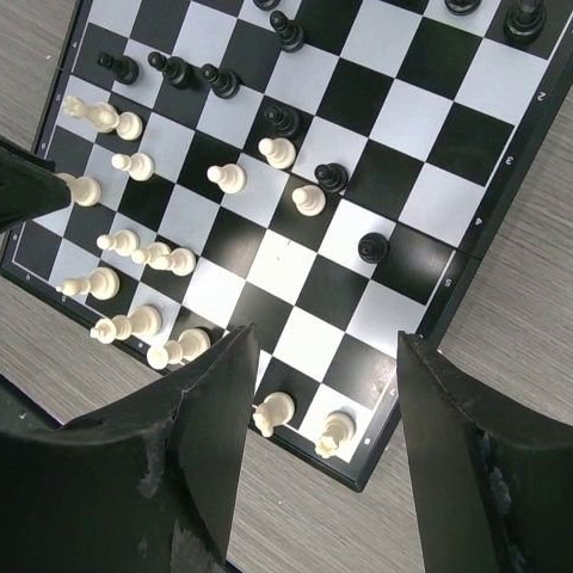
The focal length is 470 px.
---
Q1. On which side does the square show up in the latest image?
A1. right

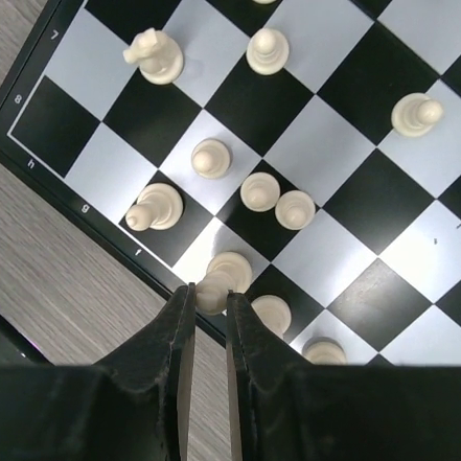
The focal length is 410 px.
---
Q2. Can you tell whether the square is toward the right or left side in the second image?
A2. right

